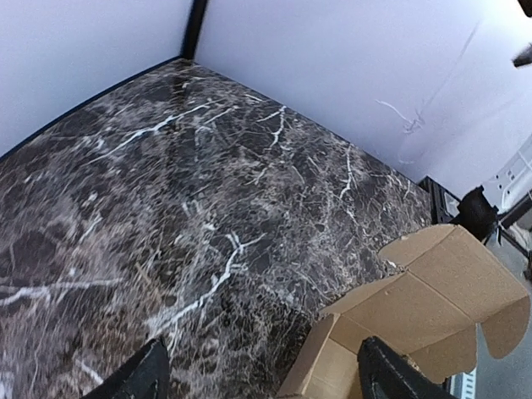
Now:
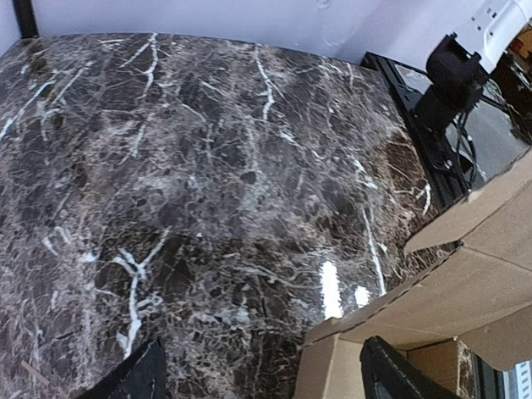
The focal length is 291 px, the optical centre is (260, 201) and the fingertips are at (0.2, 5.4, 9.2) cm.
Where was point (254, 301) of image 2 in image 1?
[299, 293]
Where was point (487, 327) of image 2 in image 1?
[428, 348]
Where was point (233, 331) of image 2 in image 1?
[281, 304]
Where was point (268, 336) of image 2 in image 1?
[300, 316]
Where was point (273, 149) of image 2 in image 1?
[339, 217]
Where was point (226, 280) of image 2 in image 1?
[288, 275]
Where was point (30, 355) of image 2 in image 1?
[144, 261]
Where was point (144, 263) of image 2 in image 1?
[244, 245]
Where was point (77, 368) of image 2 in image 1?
[176, 283]
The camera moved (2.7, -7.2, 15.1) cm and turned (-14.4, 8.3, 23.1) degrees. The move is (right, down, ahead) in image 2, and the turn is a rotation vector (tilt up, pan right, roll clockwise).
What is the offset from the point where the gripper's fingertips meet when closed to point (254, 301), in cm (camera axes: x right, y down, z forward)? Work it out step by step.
Same point in image 1: (299, 293)
Lens distortion: small
Corrected for the turn = (299, 293) rotated by (14.4, -8.3, -23.1) degrees = (274, 205)
Shift in y = 205 - 301 = -96 px
Pixels from centre = 205 - 201 = 4 px
Depth = (focal length × move down - pixels from centre × move ahead) / shift = (291 × (-7.2) - 4 × 15.1) / (-96) = (-2095.2 - 60.4) / (-96) = -2155.6 / (-96) = 22.5 cm
Right of the camera ≈ -0.5 cm
Down from the camera ≈ 8.0 cm
Offset = (right, down, depth) - fingertips = (-0.5, 8.0, 22.5) - (0.2, 5.4, 9.2) = (-0.7, 2.6, 13.3) cm
Between the fingers? no
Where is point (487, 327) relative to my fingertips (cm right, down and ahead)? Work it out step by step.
Same point in image 1: (428, 348)
Lens distortion: too large to triangulate
Depth by eye ≈ 14.3 cm
Right of the camera ≈ 15.6 cm
Down from the camera ≈ 8.6 cm
Offset = (right, down, depth) - fingertips = (15.6, 8.6, 14.3) - (0.2, 5.4, 9.2) = (15.4, 3.2, 5.1) cm
Between the fingers? no
